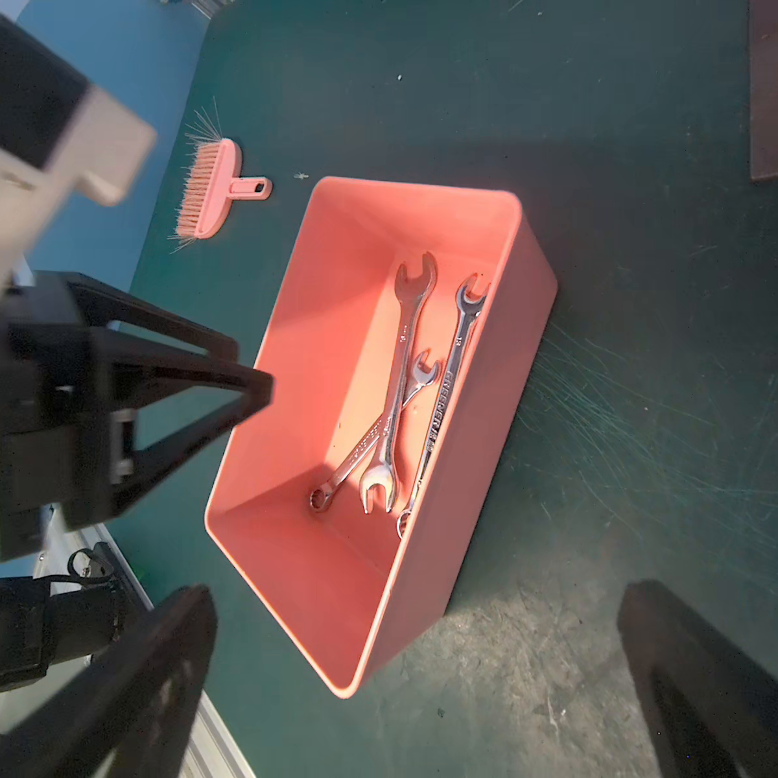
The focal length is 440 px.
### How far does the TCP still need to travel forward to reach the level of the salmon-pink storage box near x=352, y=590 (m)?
~0.128 m

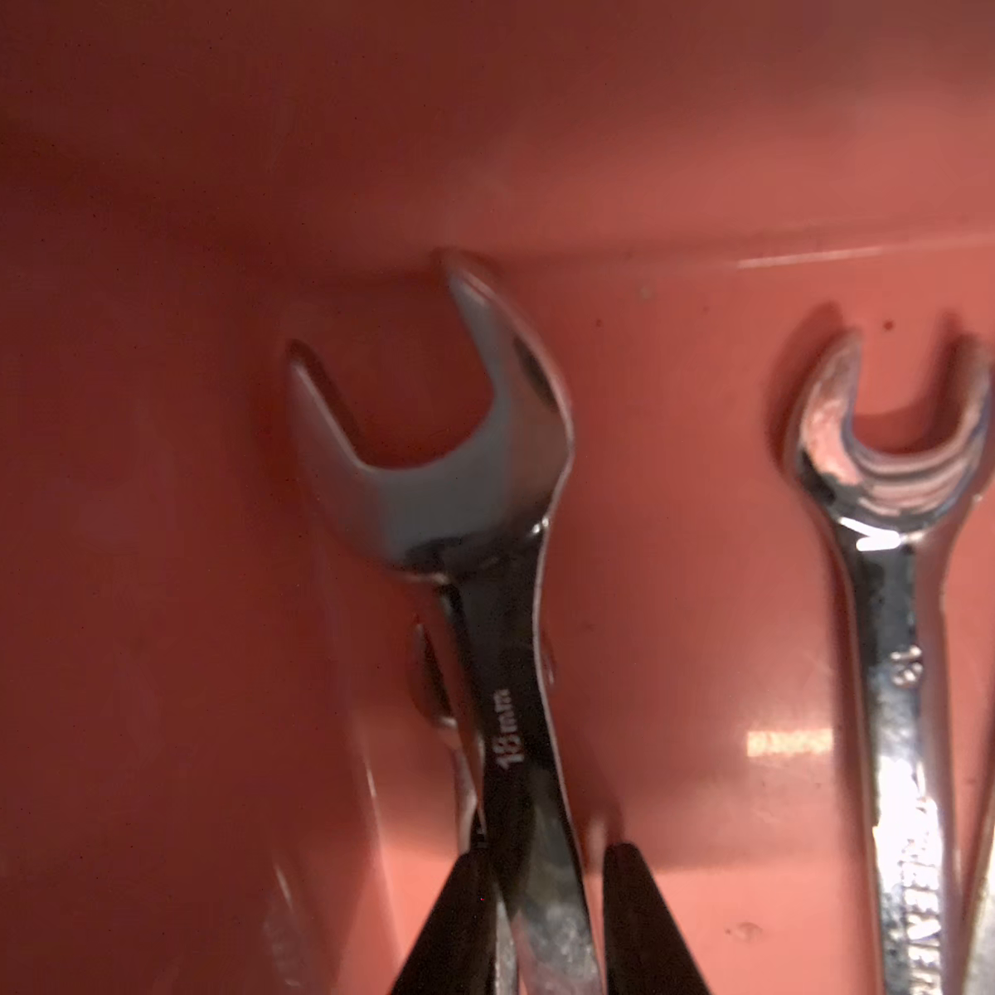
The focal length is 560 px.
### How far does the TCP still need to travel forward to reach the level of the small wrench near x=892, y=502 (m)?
~0.005 m

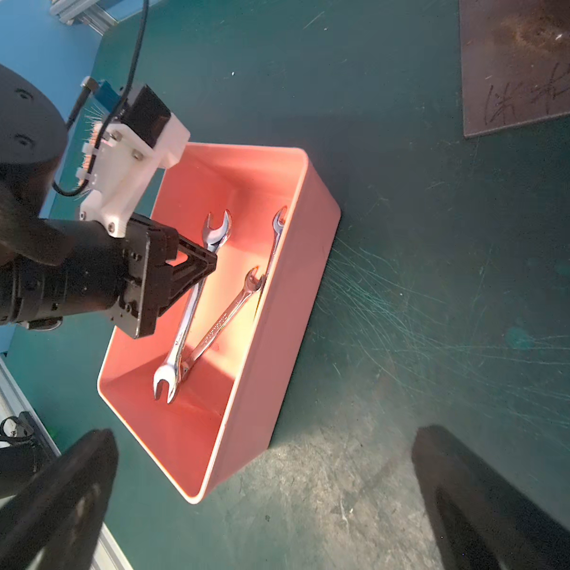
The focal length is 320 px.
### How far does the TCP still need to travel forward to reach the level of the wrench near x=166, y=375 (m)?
~0.168 m

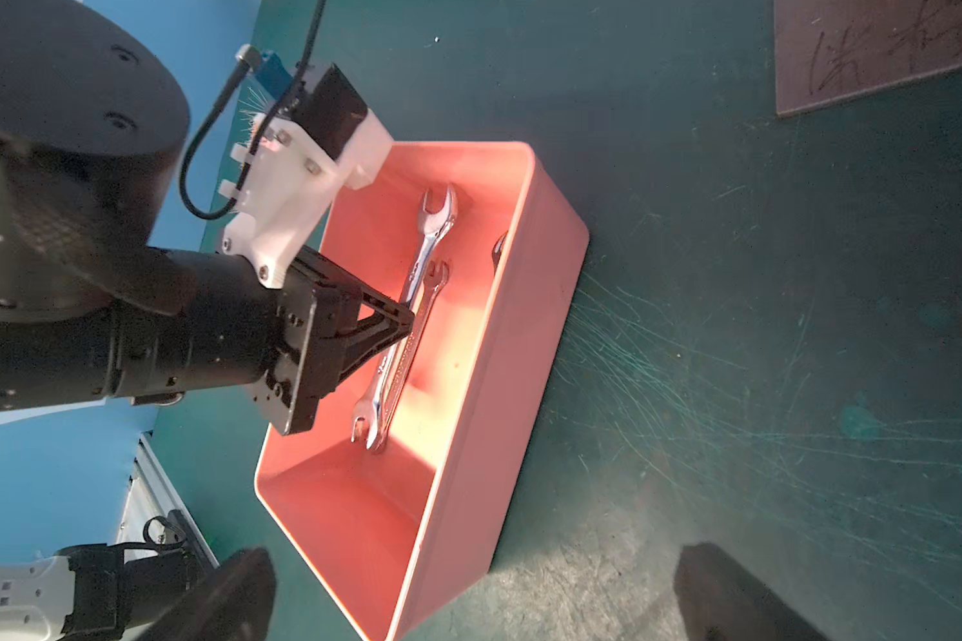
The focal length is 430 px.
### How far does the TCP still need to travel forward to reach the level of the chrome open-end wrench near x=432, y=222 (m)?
~0.249 m

